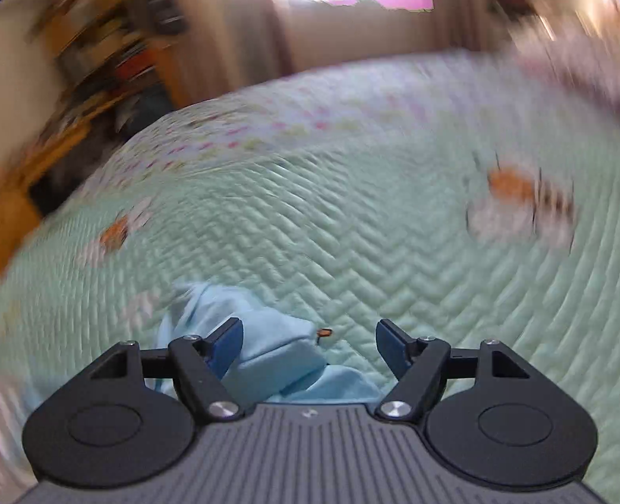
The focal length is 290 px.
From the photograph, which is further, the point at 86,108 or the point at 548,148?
the point at 86,108

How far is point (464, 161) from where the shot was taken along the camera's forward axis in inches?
12.16

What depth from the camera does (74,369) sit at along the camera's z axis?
0.22 meters

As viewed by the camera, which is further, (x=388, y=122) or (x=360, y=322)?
(x=388, y=122)

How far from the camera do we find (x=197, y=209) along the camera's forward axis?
0.38 metres

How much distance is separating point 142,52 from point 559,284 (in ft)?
6.85

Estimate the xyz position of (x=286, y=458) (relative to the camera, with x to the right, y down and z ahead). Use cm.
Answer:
(-0.4, 4.0, 4.6)

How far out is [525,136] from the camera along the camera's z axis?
32.5cm

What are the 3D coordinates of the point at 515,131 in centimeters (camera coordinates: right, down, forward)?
(31.5, -18.5, 34.2)

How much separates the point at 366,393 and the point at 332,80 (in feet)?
2.93

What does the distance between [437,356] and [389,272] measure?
14.8 centimetres

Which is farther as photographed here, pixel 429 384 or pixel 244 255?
pixel 244 255

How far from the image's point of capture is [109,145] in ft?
5.32

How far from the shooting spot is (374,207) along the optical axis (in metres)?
0.28

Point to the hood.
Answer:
[270, 344]

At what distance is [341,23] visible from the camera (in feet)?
4.67

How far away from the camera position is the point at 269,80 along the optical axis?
1.65 m

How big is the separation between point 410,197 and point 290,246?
130 mm
